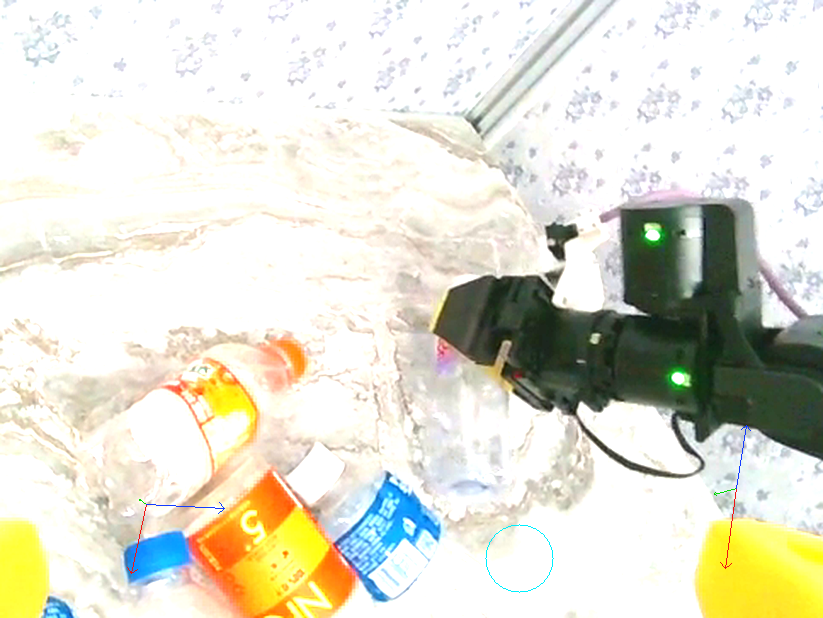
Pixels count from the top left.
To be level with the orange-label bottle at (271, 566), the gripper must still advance 16.9 cm.
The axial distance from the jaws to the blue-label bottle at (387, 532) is 20.9 cm.
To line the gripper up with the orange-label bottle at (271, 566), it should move 4.7 cm left and 18.2 cm down.
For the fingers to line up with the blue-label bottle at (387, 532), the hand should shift 1.1 cm right.
